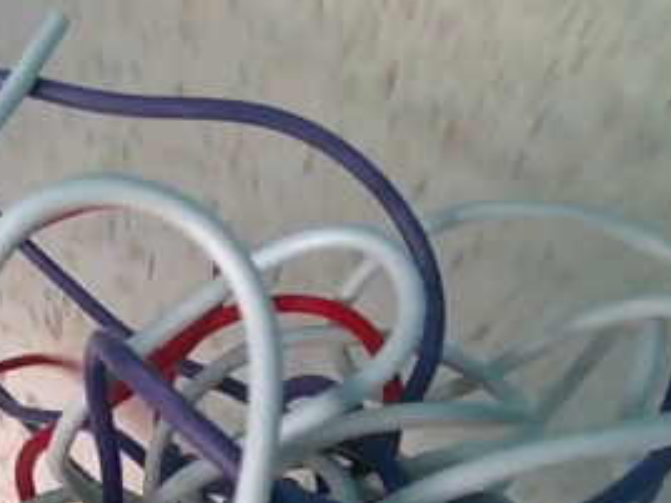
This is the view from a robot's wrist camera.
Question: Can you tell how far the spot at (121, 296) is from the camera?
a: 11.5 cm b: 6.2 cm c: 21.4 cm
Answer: c

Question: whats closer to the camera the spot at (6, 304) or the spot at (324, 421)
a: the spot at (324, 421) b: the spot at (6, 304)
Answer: a

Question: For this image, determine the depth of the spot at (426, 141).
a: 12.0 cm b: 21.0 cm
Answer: b

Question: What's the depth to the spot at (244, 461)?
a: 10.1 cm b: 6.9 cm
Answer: b

